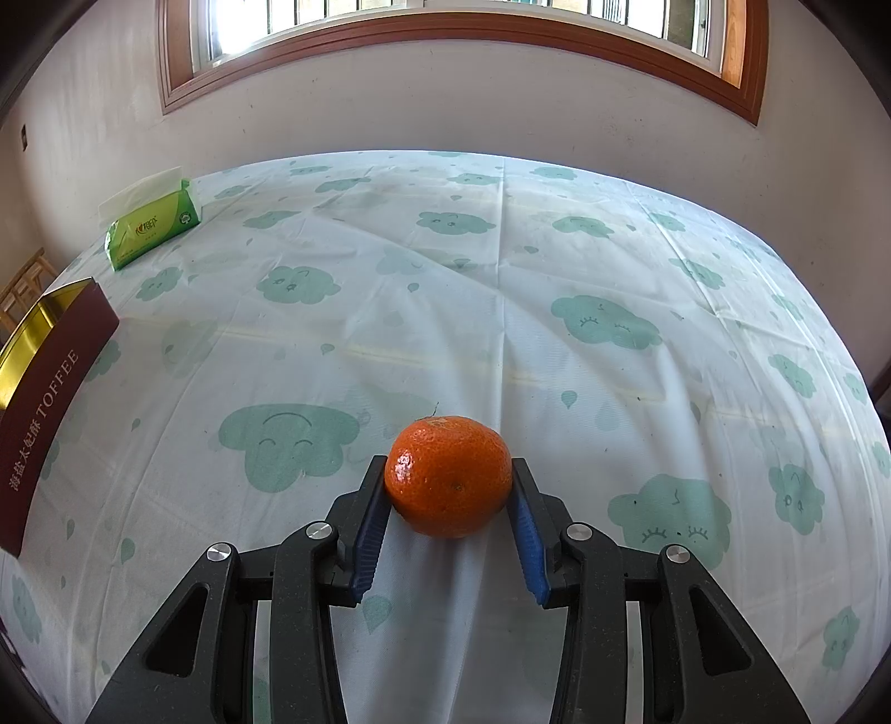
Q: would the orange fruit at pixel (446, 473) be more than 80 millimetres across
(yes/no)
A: No.
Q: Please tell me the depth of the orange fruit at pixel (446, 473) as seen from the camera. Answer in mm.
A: That's 94 millimetres.
